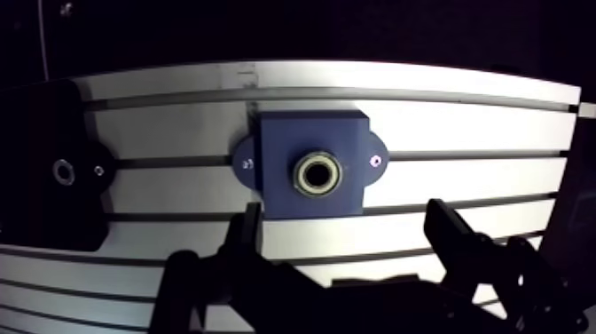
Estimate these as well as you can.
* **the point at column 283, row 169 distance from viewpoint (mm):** 236
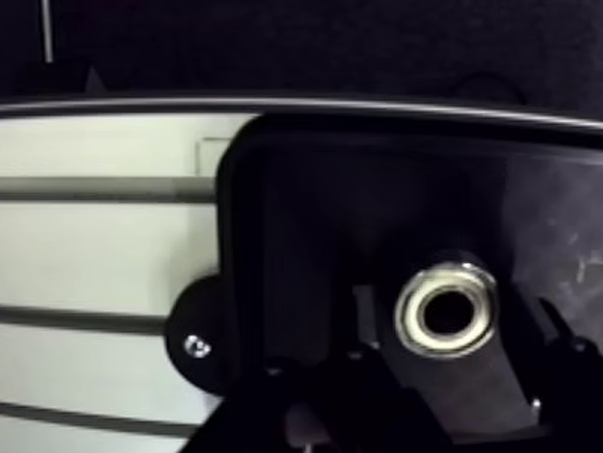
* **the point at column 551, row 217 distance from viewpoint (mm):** 168
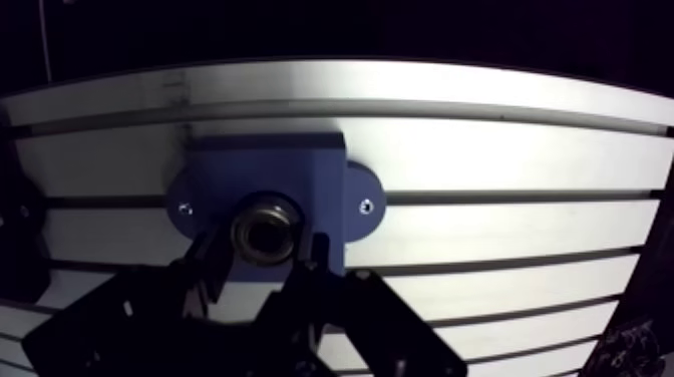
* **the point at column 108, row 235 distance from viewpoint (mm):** 214
